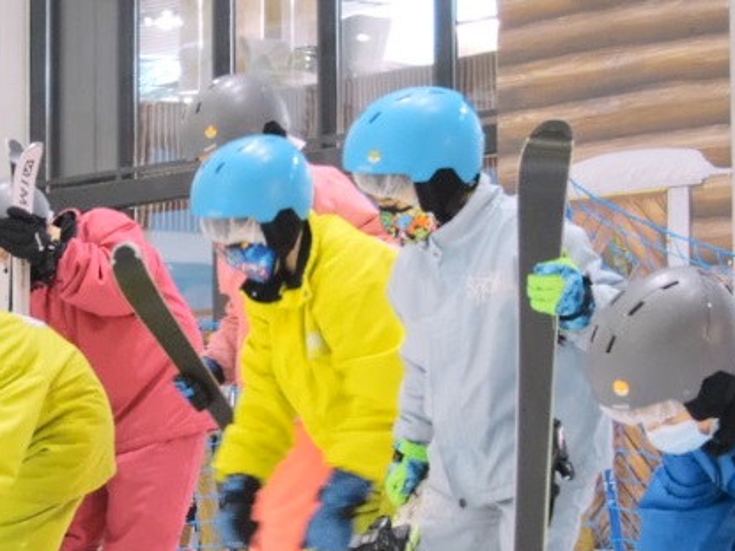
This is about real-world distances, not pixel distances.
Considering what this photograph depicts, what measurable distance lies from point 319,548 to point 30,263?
7.24 ft

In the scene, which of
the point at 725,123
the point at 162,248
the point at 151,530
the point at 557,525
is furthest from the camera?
the point at 162,248

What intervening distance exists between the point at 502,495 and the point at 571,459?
0.20m

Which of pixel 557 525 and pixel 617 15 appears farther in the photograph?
pixel 617 15

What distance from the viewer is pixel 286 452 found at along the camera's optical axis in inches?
169

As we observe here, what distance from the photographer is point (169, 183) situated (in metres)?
11.2

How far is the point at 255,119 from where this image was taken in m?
5.28

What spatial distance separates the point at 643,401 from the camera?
10.3 feet

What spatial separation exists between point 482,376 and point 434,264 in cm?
26

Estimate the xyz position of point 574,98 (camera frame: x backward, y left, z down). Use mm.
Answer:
(-8798, -939, -807)

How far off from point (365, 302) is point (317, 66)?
258 inches

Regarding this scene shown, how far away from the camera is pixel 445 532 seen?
3562 millimetres

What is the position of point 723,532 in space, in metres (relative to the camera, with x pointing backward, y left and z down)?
(-3.45, -0.64, 0.46)

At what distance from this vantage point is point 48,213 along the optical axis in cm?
596

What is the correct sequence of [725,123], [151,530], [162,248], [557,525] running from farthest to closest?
1. [162,248]
2. [725,123]
3. [151,530]
4. [557,525]

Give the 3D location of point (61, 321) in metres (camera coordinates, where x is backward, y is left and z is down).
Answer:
(-5.86, 0.97, 0.14)

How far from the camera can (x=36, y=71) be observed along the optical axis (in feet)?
39.2

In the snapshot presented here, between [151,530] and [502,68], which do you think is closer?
[151,530]

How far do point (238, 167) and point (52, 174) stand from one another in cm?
811

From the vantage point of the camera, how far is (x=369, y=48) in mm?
10323

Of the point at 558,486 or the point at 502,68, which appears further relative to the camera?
the point at 502,68

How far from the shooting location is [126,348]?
577 centimetres

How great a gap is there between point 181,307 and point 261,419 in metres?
1.22
